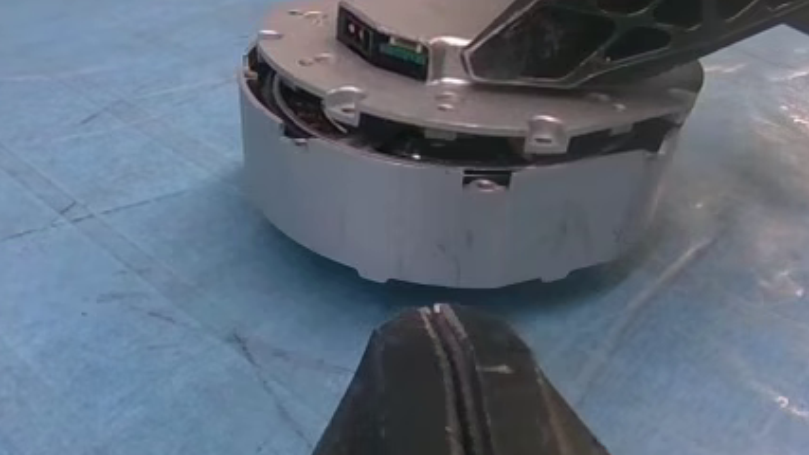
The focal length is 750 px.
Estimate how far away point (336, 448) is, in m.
0.073
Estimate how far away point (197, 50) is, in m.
0.258
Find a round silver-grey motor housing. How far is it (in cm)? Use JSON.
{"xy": [419, 175], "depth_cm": 12.7}
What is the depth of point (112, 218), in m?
0.173
